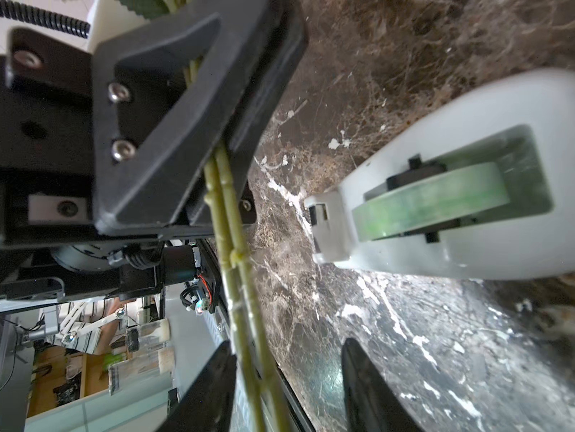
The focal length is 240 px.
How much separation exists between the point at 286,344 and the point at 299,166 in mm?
165

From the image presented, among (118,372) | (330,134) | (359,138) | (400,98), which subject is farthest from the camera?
(118,372)

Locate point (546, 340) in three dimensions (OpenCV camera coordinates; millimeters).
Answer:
(103, 46, 95)

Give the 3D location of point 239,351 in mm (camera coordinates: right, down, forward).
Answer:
(-14, 38, 73)

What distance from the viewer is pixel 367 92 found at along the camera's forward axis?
157mm

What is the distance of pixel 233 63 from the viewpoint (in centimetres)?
6.2

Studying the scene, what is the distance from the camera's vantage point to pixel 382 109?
0.487ft

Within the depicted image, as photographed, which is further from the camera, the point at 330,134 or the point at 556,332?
the point at 330,134

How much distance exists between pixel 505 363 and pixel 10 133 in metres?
0.205

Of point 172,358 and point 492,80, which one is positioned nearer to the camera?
point 492,80

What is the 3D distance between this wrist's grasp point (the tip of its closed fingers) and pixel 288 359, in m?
0.171

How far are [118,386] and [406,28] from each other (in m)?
0.892

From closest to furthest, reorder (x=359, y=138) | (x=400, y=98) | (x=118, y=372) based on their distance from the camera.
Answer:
1. (x=400, y=98)
2. (x=359, y=138)
3. (x=118, y=372)

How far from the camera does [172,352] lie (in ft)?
2.307

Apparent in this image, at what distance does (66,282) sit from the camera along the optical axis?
161 millimetres

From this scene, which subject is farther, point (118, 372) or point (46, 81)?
point (118, 372)

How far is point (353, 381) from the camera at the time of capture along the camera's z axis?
0.258ft

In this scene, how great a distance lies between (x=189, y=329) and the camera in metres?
0.560

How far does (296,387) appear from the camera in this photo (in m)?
0.234

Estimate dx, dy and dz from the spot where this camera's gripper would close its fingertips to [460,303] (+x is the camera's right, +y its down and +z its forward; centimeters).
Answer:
(8.5, -1.0, 2.3)

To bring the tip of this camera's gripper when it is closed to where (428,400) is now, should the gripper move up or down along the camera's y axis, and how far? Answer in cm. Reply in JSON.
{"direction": "down", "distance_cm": 4.5}

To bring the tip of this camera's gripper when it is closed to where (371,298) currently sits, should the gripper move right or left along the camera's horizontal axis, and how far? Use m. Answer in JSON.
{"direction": "right", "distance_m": 0.055}

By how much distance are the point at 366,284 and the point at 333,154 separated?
0.090 m

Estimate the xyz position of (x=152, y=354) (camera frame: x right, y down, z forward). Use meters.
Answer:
(-0.401, 0.382, 0.719)

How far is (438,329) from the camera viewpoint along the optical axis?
128mm

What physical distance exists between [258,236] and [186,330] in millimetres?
428

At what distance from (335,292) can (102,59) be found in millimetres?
180
